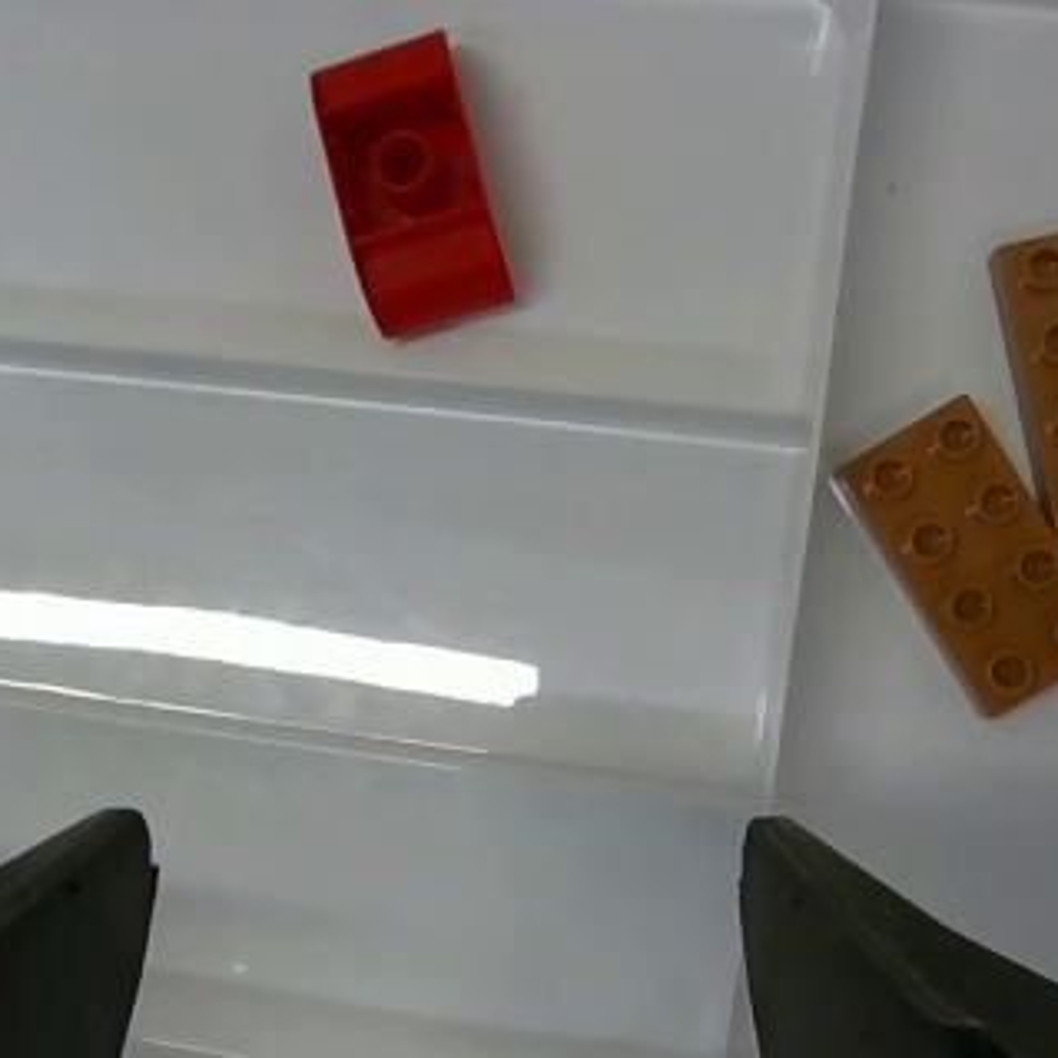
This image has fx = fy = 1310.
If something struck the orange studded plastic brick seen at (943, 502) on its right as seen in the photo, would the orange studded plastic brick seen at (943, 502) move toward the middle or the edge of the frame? the middle
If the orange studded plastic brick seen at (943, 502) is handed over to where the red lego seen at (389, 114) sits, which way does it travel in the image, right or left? left
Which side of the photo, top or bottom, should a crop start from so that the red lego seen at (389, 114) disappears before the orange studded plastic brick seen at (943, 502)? top
